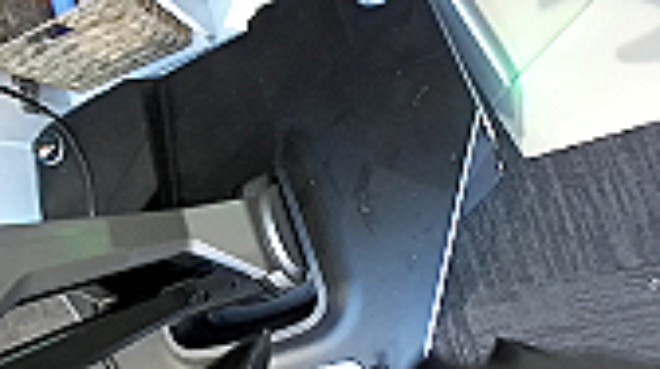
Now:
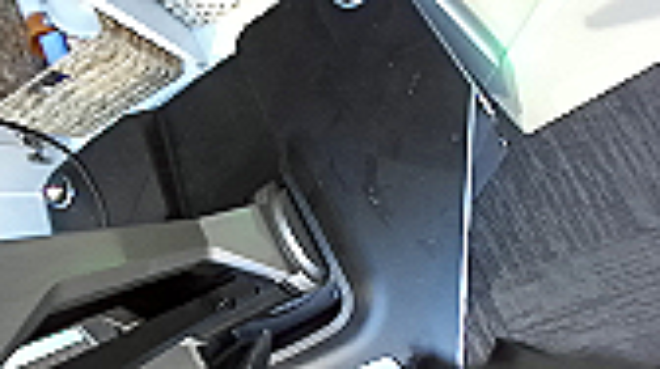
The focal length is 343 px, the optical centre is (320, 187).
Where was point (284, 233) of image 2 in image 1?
[268, 229]
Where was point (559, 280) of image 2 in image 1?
[532, 304]
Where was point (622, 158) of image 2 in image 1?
[614, 195]
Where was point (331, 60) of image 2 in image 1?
[342, 58]
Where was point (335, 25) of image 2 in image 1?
[351, 22]
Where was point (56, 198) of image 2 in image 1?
[47, 154]
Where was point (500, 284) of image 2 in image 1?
[475, 299]
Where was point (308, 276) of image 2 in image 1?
[286, 274]
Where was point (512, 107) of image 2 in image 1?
[516, 130]
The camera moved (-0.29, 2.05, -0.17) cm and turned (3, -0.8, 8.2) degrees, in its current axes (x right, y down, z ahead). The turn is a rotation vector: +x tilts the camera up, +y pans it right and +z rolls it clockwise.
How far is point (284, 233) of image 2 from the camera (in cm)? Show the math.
Match in image 1: (268, 229)
Lens distortion: small
Corrected for the turn = (268, 229) rotated by (-3, 0.8, -8.2) degrees = (280, 254)
Disparity in y = 254 - 233 = 21 px
Pixels from centre = 254 - 187 = 67 px
Depth = (focal length × move down - pixels from centre × move ahead) / disparity = (343 × 2.05 - 67 × (-0.17)) / 21 = (703.15 - (-11.39)) / 21 = 714.54 / 21 = 34.0 cm
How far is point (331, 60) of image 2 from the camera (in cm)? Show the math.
Match in image 1: (342, 58)
Lens distortion: small
Corrected for the turn = (342, 58) rotated by (-3, 0.8, -8.2) degrees = (329, 76)
Disparity in y = 76 - 60 = 16 px
Pixels from centre = 76 - 187 = -111 px
Depth = (focal length × move down - pixels from centre × move ahead) / disparity = (343 × 2.05 - (-111) × (-0.17)) / 16 = (703.15 - 18.87) / 16 = 684.28 / 16 = 42.8 cm
